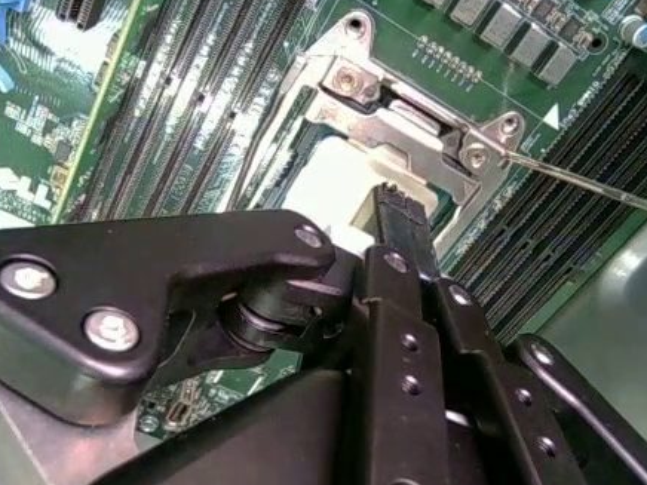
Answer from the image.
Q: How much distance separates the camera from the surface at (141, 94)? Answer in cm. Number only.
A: 17.5
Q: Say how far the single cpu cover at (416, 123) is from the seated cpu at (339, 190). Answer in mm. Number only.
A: 31
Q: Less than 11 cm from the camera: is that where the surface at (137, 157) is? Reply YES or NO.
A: NO
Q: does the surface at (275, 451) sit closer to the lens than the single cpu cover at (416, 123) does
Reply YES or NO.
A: YES
